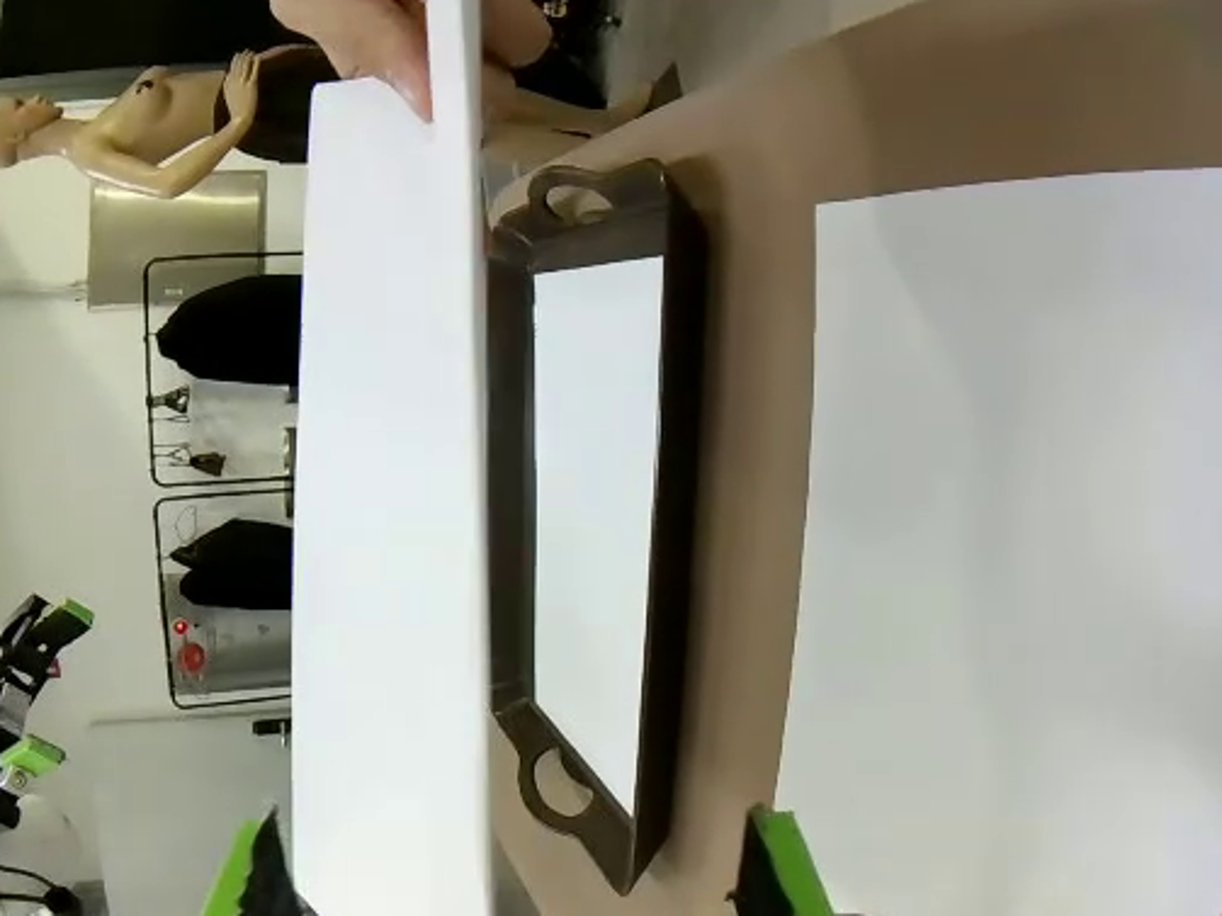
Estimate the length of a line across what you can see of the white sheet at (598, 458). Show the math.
Actual size ≈ 31.8 cm
Endpoints: (598, 266), (598, 776)
Apparent size = 776 − 266 = 510 px
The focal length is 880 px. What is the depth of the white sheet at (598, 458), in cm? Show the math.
Depth = focal length × actual size ÷ apparent size = 880 × 31.8 ÷ 510 = 54.9 cm
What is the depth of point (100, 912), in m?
4.111
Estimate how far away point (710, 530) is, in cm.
40.9
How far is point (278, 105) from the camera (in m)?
1.627
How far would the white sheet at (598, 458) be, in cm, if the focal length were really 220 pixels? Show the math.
Depth = focal length × actual size ÷ apparent size = 220 × 31.8 ÷ 510 = 13.7 cm
